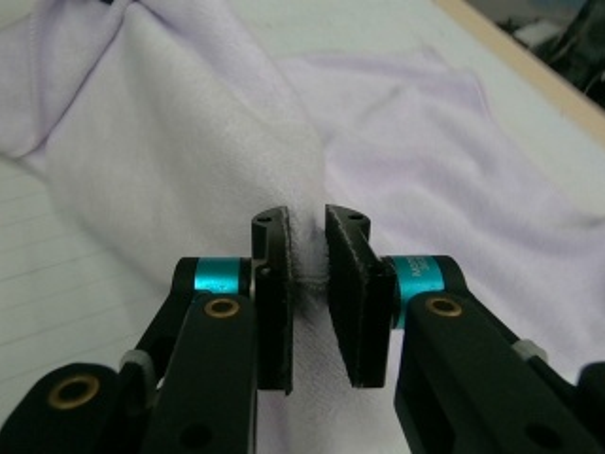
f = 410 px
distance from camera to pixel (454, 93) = 0.396 metres
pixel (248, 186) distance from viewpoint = 0.138 metres
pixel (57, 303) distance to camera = 0.219 metres
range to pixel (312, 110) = 0.349 metres
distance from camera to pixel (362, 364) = 0.083 metres
